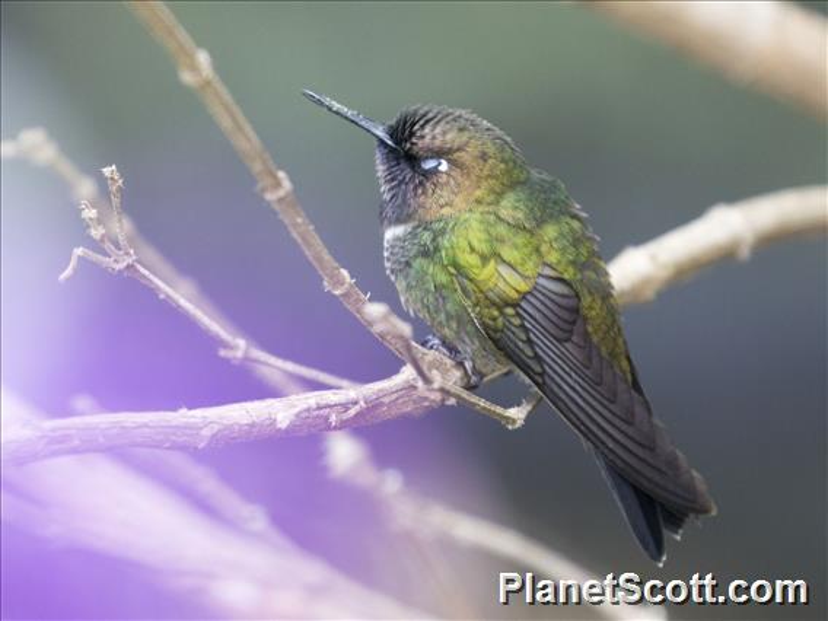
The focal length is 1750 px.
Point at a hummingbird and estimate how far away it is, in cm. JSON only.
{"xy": [522, 296], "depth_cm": 25.0}
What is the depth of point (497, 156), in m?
0.253
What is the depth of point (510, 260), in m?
0.255
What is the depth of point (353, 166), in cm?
35.9
